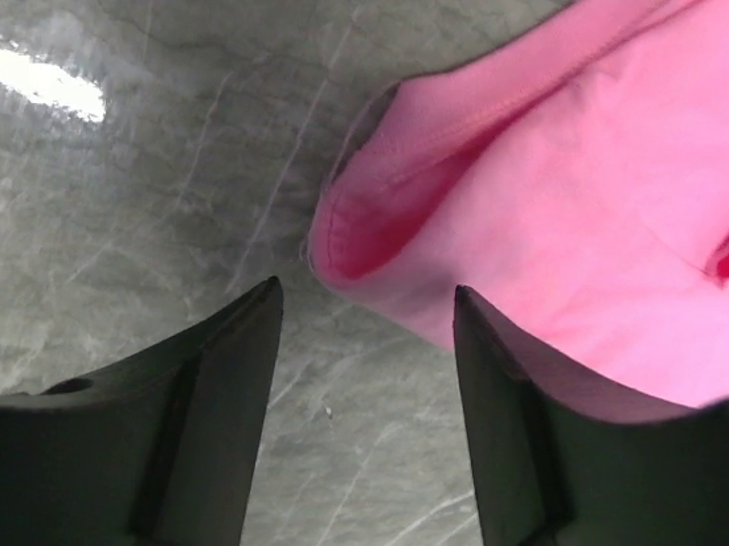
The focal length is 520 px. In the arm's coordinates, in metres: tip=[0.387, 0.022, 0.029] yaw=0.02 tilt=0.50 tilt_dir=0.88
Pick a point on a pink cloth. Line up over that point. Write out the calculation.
Pink cloth: at (607, 173)
Where the gripper would land: (359, 281)
Error right in the image ≈ 0.083 m
Error up in the image ≈ 0.025 m
Image right, in the arm's axes = (cos(yaw), sin(yaw)) = (cos(0.02), sin(0.02)) = (1.000, 0.020)
Image up, in the arm's axes = (-sin(yaw), cos(yaw)) = (-0.020, 1.000)
Move = error right × image right + error up × image up = 0.083 × (1.000, 0.020) + 0.025 × (-0.020, 1.000) = (0.083, 0.027) m
Goal = tip + move = (0.387, 0.022) + (0.083, 0.027) = (0.470, 0.049) m
Length of the move = √(0.083² + 0.027²) = 0.087 m
Lined up before moving (within 0.02 m)? 0.087 ≥ 0.02, so no
